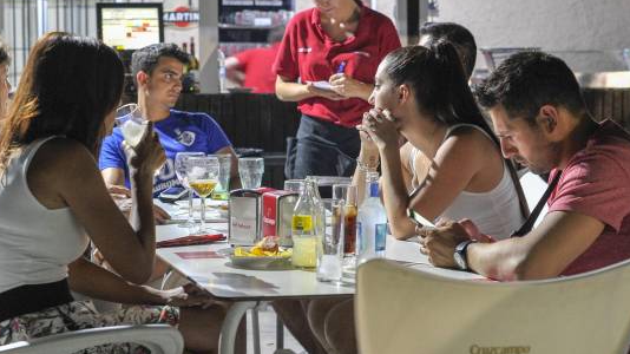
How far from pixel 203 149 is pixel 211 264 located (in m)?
1.77

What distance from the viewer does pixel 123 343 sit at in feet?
7.17

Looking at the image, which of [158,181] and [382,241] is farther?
[158,181]

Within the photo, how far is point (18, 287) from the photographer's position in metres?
2.15

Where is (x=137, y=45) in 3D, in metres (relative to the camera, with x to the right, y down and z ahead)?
(-1.28, -0.95, 7.12)

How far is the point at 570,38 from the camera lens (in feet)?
33.0

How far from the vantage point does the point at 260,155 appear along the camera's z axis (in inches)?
259

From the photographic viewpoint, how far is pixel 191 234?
9.24ft

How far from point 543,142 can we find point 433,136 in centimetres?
62

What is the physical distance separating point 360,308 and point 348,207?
0.83 metres

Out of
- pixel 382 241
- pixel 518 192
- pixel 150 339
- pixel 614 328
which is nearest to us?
pixel 614 328

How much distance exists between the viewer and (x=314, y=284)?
2.11 m

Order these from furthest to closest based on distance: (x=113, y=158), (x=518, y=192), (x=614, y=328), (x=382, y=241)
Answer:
(x=113, y=158), (x=518, y=192), (x=382, y=241), (x=614, y=328)

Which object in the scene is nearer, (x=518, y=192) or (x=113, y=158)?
(x=518, y=192)

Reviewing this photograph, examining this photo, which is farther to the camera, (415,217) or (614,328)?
(415,217)

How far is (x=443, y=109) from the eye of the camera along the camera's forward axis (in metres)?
2.83

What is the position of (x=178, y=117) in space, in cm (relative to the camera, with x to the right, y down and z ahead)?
(-56, -25, 411)

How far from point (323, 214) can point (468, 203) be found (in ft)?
1.84

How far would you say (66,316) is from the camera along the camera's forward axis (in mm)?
2168

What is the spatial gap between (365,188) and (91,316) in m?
0.80

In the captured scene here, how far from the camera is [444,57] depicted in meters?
2.90

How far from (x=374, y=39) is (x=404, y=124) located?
1.74 meters

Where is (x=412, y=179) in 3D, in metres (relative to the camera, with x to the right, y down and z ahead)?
(0.33, 0.01, 3.37)
